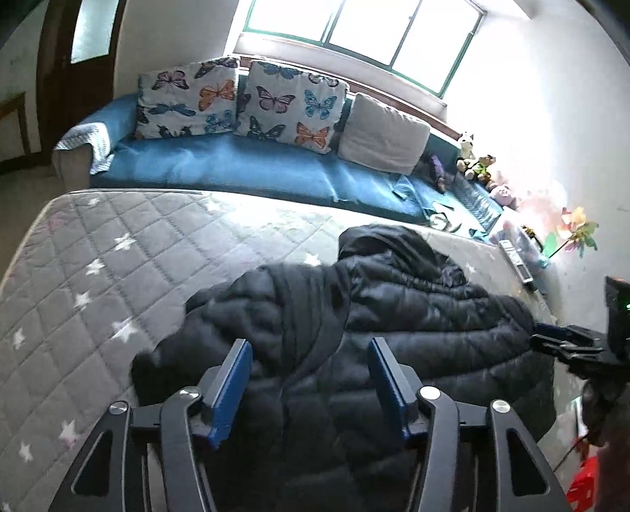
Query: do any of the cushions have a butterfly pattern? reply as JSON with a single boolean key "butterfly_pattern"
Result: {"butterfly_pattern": true}
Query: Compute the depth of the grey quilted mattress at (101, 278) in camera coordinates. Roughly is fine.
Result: 10 inches.
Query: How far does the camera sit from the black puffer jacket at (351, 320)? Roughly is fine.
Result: 9 inches.
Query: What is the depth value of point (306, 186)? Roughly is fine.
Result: 60 inches.
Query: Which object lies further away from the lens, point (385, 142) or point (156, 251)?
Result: Point (385, 142).
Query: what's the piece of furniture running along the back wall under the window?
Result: a blue sofa
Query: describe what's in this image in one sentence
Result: A black puffer jacket lies on a grey quilted surface with white stars in front of two gripper jaws, with a blue sofa with cushions under a window behind it.
